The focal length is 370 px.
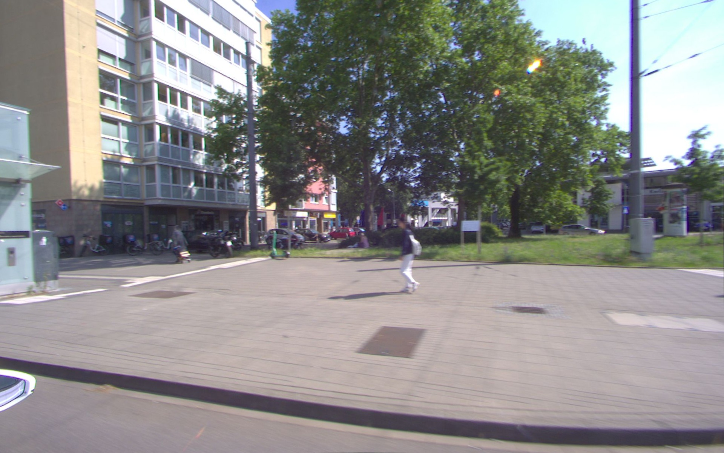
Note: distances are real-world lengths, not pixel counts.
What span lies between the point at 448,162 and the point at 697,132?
12.3m

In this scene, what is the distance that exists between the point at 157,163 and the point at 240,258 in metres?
13.7

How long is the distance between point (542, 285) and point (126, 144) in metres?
26.6

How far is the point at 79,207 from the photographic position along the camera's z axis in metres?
21.8

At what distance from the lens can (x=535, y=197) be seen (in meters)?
35.0

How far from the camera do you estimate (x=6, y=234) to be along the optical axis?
8457 mm

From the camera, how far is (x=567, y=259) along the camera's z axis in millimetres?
12803

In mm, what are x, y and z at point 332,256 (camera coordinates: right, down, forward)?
(-1255, 915, 15372)

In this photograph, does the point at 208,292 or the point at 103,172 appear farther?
the point at 103,172

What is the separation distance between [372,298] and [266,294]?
2569mm

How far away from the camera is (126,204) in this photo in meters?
24.6

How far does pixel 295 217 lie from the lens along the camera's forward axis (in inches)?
1725

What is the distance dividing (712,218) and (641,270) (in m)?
51.4

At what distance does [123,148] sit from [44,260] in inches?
703

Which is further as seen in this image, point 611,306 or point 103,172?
point 103,172

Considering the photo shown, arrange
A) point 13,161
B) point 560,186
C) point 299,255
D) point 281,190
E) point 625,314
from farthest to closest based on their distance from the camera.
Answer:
point 560,186
point 281,190
point 299,255
point 13,161
point 625,314

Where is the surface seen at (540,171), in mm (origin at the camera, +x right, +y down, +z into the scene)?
(13903, -4640, 28890)

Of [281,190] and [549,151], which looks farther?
[549,151]

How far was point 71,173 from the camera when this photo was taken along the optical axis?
21548mm

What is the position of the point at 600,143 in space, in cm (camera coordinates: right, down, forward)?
(1941, -702, 3020)

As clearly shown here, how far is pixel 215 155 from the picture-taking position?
25.0 m

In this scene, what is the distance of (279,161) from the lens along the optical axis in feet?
61.0

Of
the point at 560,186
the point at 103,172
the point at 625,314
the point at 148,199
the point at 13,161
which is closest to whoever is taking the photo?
the point at 625,314
